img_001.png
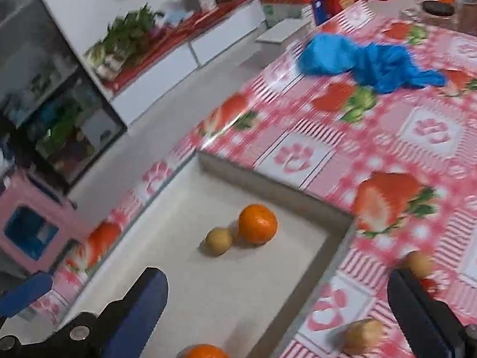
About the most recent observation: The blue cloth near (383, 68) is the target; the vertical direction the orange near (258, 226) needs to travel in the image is up.
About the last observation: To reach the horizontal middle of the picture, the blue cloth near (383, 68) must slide left.
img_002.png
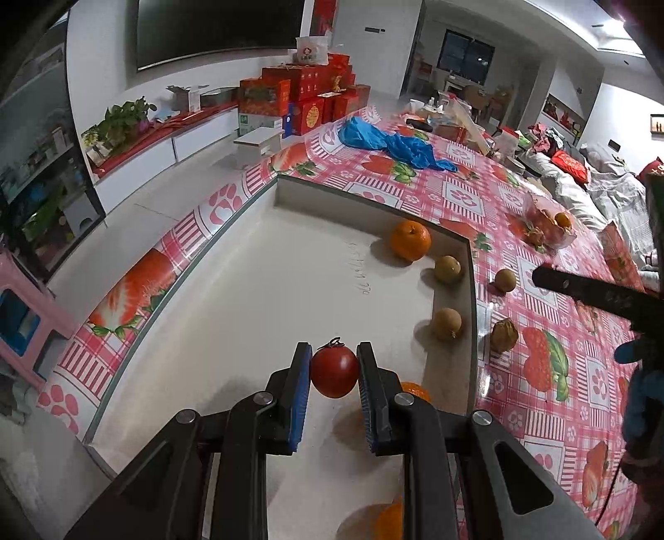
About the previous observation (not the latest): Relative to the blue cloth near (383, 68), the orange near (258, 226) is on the left in the image.
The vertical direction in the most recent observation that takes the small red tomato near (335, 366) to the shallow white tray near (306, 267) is up.
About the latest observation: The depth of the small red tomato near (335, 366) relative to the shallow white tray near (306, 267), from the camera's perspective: closer.
